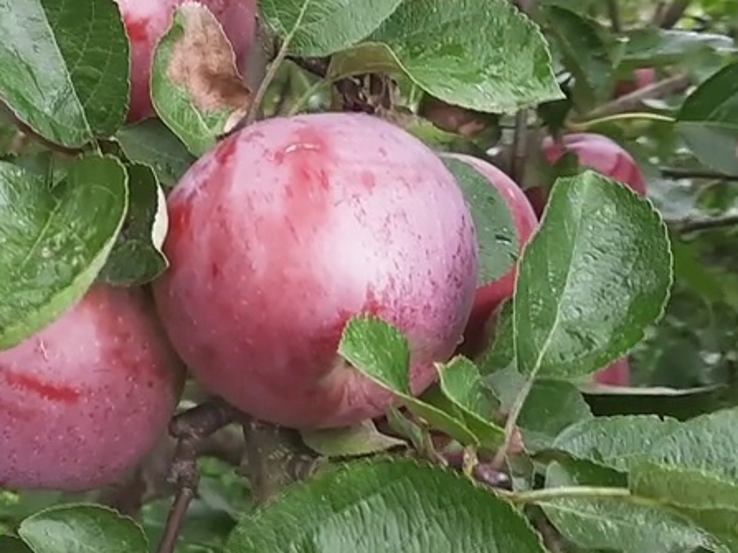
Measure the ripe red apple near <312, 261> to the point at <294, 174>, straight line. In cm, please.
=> 2.1 cm
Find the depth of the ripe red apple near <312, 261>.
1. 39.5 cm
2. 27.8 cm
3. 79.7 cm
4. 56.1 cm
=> 1
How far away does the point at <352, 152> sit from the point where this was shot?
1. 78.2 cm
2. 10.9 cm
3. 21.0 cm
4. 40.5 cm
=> 4
